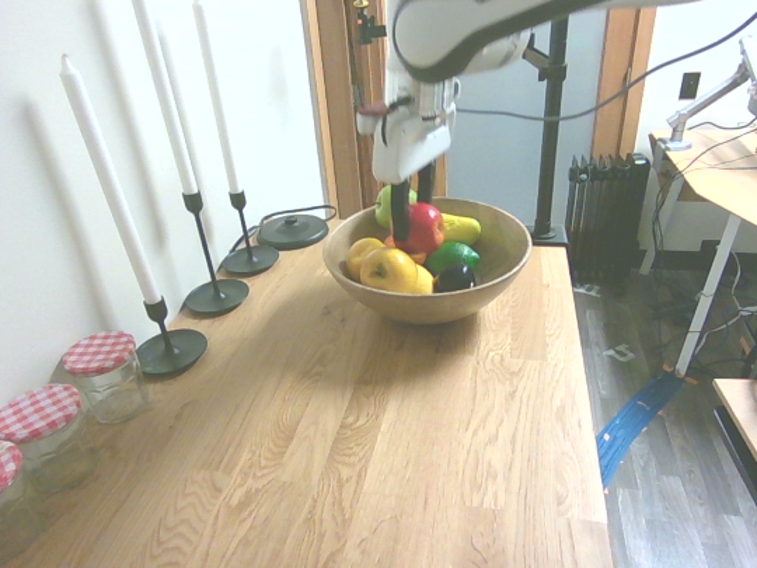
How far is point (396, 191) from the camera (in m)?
0.748
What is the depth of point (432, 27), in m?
0.544
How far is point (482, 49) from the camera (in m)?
0.542
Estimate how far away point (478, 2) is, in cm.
51.8
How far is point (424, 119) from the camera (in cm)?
72.0
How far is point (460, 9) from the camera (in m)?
0.529
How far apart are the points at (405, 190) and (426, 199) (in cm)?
9.4
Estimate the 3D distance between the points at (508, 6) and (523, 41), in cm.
13.5
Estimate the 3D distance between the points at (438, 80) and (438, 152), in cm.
22.3
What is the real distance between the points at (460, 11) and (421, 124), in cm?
19.9
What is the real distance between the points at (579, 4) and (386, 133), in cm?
25.7
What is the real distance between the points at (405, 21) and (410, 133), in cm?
15.7
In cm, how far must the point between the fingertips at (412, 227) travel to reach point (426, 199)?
4.8
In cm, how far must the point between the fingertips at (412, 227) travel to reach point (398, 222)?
5.0
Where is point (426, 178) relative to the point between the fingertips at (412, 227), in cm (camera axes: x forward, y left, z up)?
-0.8, -2.0, 7.1
